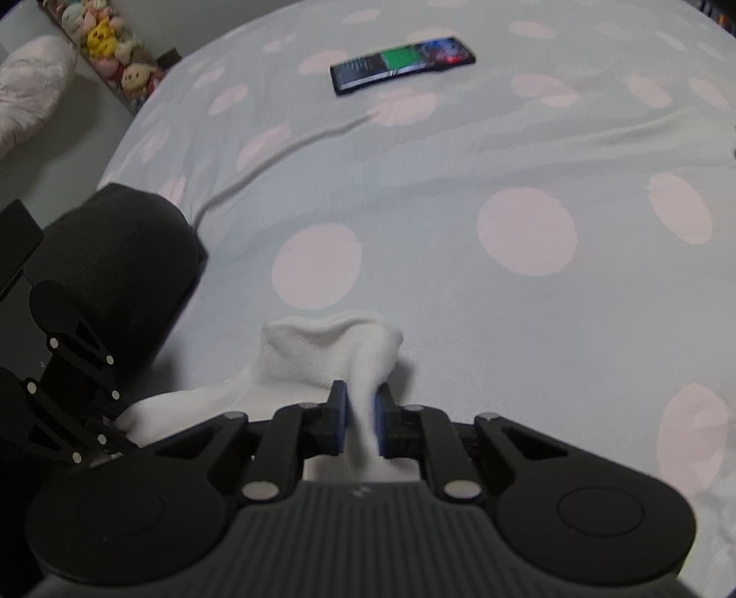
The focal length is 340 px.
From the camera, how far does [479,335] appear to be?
0.183 metres

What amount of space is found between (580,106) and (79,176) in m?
1.719

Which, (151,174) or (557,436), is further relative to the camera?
(151,174)

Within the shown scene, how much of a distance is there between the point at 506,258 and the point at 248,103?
14.91 inches

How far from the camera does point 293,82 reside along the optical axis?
1.177 ft

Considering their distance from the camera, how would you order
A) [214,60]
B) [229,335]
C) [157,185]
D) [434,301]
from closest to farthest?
[434,301]
[229,335]
[157,185]
[214,60]

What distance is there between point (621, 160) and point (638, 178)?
0.022 metres

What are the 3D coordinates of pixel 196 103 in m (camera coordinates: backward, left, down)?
(-0.445, 0.270, -0.340)

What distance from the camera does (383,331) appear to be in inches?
5.77

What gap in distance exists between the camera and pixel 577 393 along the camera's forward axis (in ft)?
0.504

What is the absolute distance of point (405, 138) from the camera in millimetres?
260

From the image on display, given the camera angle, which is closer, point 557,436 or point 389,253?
point 557,436

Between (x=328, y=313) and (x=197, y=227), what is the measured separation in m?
0.181

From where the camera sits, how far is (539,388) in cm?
16.2

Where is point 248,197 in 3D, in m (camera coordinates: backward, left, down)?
(-0.290, 0.102, -0.102)

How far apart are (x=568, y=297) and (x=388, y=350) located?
0.384ft

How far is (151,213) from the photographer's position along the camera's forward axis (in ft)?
0.818

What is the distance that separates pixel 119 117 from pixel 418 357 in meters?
1.797

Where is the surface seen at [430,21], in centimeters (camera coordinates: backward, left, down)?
(-34.8, -9.9, -40.5)

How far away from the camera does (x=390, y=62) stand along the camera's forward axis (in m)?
0.307

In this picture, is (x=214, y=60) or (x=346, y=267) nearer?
(x=346, y=267)

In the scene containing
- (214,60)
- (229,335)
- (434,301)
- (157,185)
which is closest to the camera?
(434,301)

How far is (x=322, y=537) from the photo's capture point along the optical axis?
0.045 m
